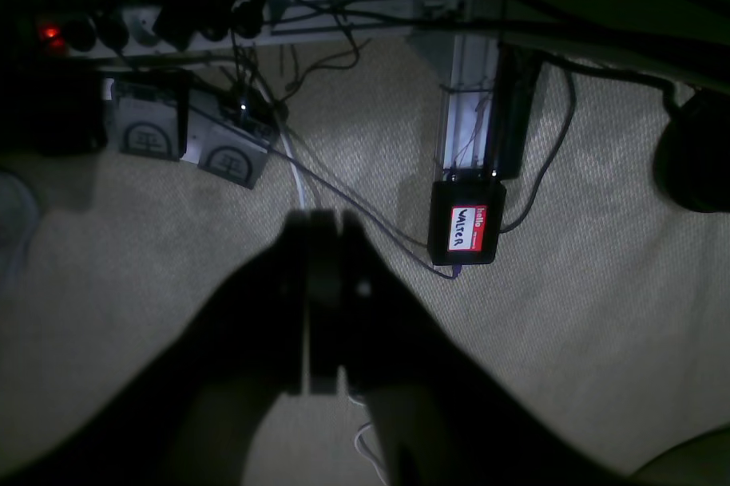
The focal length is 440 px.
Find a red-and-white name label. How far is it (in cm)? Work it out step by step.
Position in the image: (466, 225)
Endpoints: (465, 250), (470, 206)
Size in the image = sqrt((470 - 465)^2 + (250 - 206)^2) = 44 px
Physical size: about 7.4 cm
Distance from the camera = focal length * physical size / size in the image = 440 * 7.4 / 44 = 74.0 cm
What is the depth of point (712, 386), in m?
0.899
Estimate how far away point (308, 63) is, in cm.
62.6
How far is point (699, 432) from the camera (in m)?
0.969
